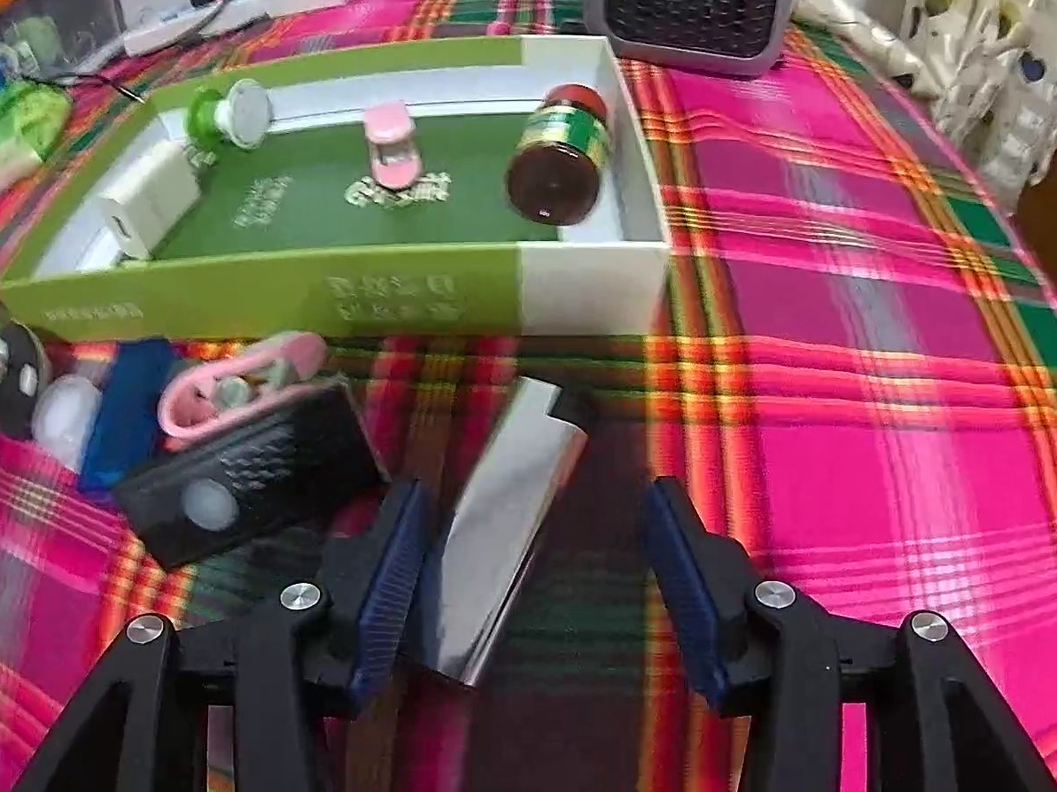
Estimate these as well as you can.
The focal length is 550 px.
Operator: Does the width of the brown bottle fall short of 10 millimetres?
Robot: no
Operator: If the shallow green box at pixel (252, 296) stays put, which way does the silver lighter go to reach it, right or left?
Robot: left
Operator: Considering only the image's vertical axis, to reach the brown bottle, which way does the silver lighter need to move?
Robot: up
Operator: To get the black case at pixel (252, 469) onto the brown bottle, is the required image direction down or up?
Robot: up
Operator: Looking at this image, is the white charger placed to the right or the left of the silver lighter?
Robot: left
Operator: Pretend the robot grabs the silver lighter and brings it to the black case at pixel (252, 469). Does the gripper carry it left or right in the frame?
Robot: left
